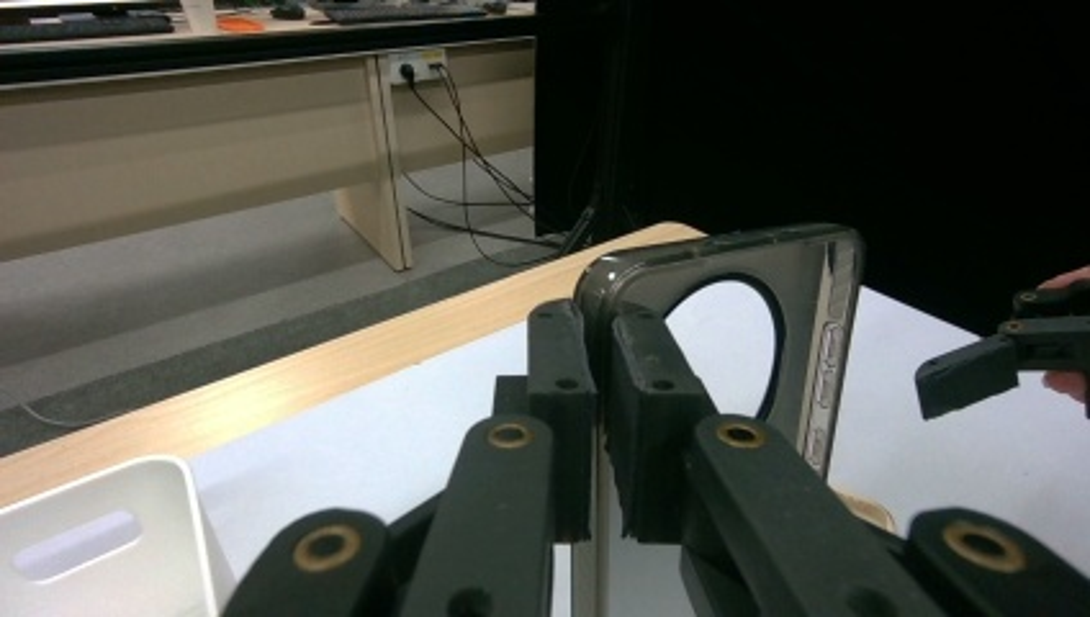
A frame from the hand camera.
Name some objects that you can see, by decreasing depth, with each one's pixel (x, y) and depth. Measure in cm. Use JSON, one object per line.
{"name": "white power outlet", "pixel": [422, 62], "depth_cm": 151.9}
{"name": "black keyboard", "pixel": [116, 24], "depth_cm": 132.8}
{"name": "beige desk", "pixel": [109, 158], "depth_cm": 127.5}
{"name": "beige desk", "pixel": [199, 420], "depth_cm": 41.2}
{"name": "white plastic basket", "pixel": [134, 538], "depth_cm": 30.4}

